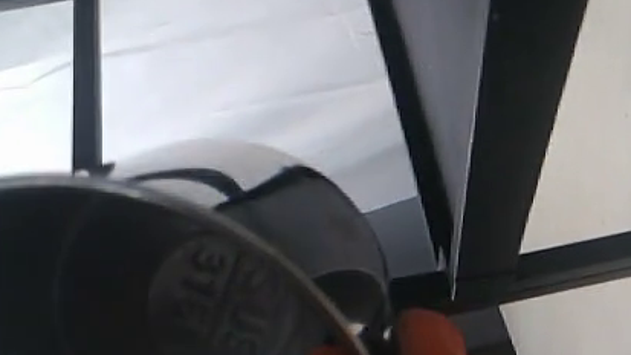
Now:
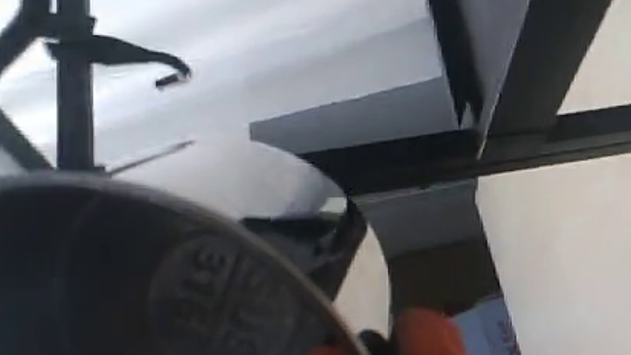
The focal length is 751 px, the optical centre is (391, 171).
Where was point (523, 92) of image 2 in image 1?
[487, 238]
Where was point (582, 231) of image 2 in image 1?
[601, 334]
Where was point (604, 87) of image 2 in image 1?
[605, 192]
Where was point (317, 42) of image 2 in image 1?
[329, 158]
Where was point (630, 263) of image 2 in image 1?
out of view
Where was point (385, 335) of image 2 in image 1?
on the gripper
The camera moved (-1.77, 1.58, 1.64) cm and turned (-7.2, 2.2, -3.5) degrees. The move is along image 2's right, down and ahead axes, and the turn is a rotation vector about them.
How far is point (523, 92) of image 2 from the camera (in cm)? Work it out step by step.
Same point in image 1: (487, 238)
Lens distortion: small
Without the rotation = (487, 238) rotated by (7.2, -2.2, 3.5) degrees = (456, 148)
Parallax in x = 456 - 523 = -67 px
Pixels from centre = 456 - 391 = 65 px
Depth = (focal length * move right - pixels from centre * move ahead) / parallax = (751 * (-1.77) - 65 * 1.64) / (-67) = (-1329.27 - 106.6) / (-67) = -1435.87 / (-67) = 21.4 cm
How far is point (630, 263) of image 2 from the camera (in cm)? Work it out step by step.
Same point in image 1: out of view, so can't triangulate
Depth ~ 58.2 cm
